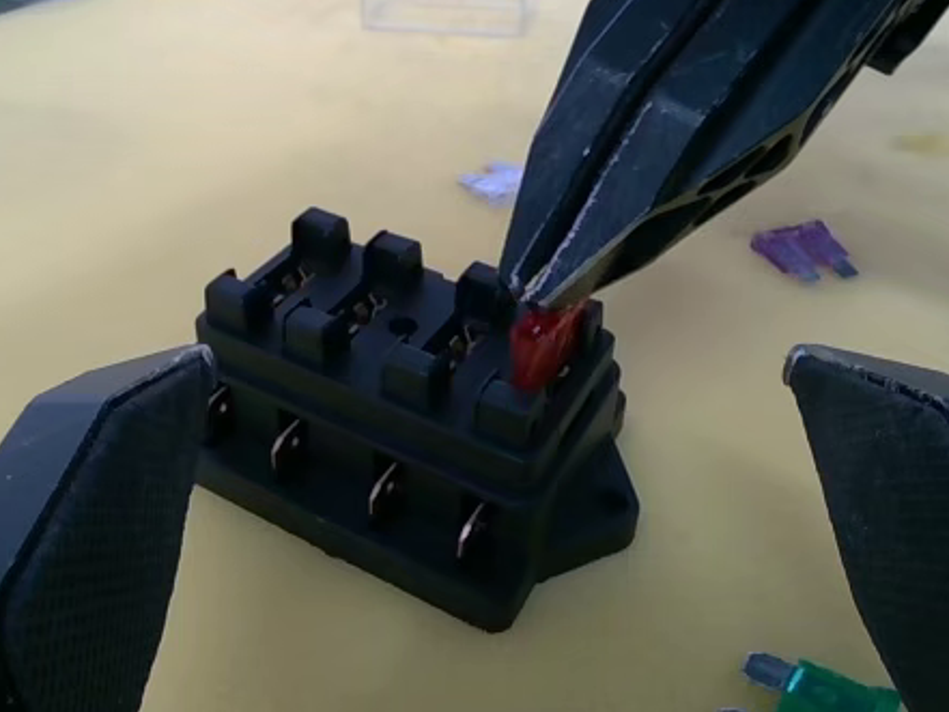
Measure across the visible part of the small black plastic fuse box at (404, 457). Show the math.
Real size ≈ 5.1 cm
Edge pixels: (366, 570), (468, 268)
Apparent size = √((468 - 366)² + (570 - 268)²) = 319 px
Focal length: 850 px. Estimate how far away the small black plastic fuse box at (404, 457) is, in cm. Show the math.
Distance = focal length × real size / apparent size = 850 × 5.1 / 319 = 13.6 cm
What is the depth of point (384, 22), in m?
0.355
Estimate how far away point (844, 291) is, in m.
0.193
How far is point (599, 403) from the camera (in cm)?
13.7
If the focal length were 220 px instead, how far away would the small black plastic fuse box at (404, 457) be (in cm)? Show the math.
Distance = focal length × real size / apparent size = 220 × 5.1 / 319 = 3.5 cm
